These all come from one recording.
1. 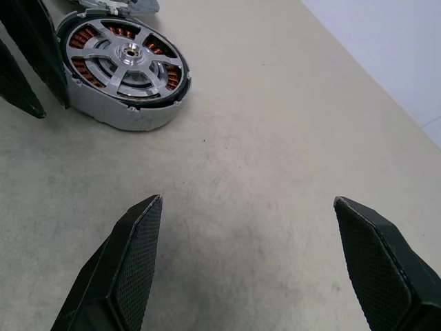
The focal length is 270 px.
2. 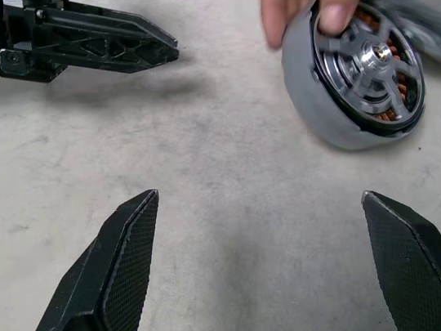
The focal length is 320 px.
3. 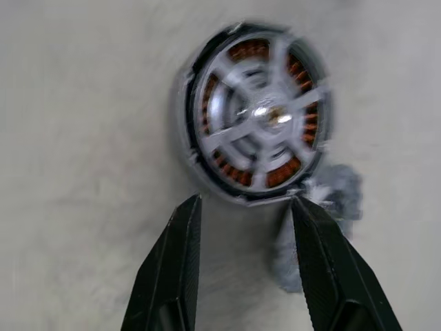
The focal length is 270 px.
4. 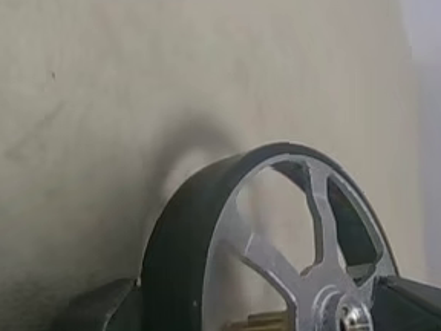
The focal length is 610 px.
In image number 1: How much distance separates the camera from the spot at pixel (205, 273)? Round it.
Roughly 17 centimetres.
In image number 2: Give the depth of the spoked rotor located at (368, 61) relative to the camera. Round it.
Roughly 17 centimetres.
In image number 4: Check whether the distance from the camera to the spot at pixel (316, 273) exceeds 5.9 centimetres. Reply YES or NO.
YES.
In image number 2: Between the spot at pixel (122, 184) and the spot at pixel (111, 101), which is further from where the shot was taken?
The spot at pixel (111, 101).
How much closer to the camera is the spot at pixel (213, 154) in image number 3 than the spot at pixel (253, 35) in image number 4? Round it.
6 centimetres.
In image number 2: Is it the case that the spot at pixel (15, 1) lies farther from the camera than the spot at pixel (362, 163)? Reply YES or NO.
NO.
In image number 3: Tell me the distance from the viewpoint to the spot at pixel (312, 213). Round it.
Roughly 9 centimetres.
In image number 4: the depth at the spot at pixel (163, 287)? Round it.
Roughly 10 centimetres.
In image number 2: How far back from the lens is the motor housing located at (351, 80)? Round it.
Roughly 17 centimetres.
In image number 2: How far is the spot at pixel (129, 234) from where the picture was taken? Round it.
Roughly 8 centimetres.
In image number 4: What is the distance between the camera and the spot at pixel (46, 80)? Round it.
Roughly 10 centimetres.
